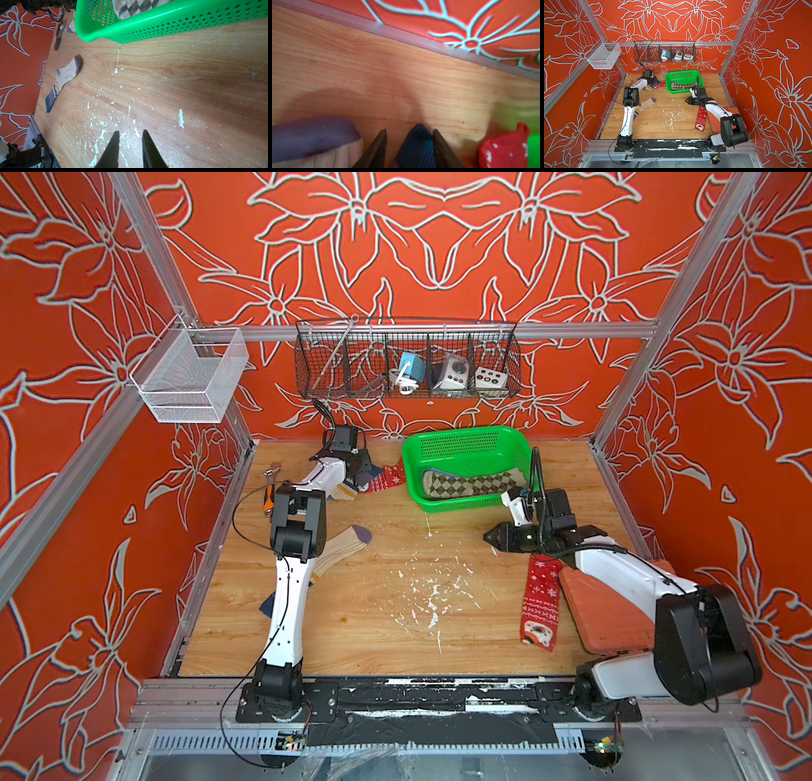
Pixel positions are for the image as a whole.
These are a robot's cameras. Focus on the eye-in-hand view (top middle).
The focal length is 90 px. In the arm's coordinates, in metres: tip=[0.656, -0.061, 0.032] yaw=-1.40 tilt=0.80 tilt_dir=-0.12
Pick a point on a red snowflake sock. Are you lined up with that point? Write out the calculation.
Red snowflake sock: at (504, 148)
Spot straight below the gripper: (406, 133)
Error right in the picture ≈ 0.122 m
Error up in the picture ≈ -0.021 m
Picture right, in the arm's axes = (cos(yaw), sin(yaw)) = (cos(-1.40), sin(-1.40)) = (0.170, -0.985)
Picture up, in the arm's axes = (-sin(yaw), cos(yaw)) = (0.985, 0.170)
Move = error right * picture right + error up * picture up = 0.122 * (0.170, -0.985) + (-0.021) * (0.985, 0.170) = (0.000, -0.124) m
Target = tip + move = (0.656, -0.061) + (0.000, -0.124) = (0.656, -0.185) m
Distance to move = sqrt(0.000^2 + (-0.124)^2) = 0.124 m
Lined up (within 0.02 m)? 0.124 >= 0.02, so no
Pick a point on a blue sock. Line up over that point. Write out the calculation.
Blue sock: at (417, 145)
Spot straight below the gripper: (406, 133)
Error right in the picture ≈ 0.011 m
Error up in the picture ≈ -0.010 m
Picture right, in the arm's axes = (cos(yaw), sin(yaw)) = (cos(-1.40), sin(-1.40)) = (0.170, -0.985)
Picture up, in the arm's axes = (-sin(yaw), cos(yaw)) = (0.985, 0.170)
Move = error right * picture right + error up * picture up = 0.011 * (0.170, -0.985) + (-0.010) * (0.985, 0.170) = (-0.008, -0.013) m
Target = tip + move = (0.656, -0.061) + (-0.008, -0.013) = (0.648, -0.074) m
Distance to move = sqrt((-0.008)^2 + (-0.013)^2) = 0.015 m
Lined up to begin with (within 0.02 m)? 0.015 < 0.02, so yes
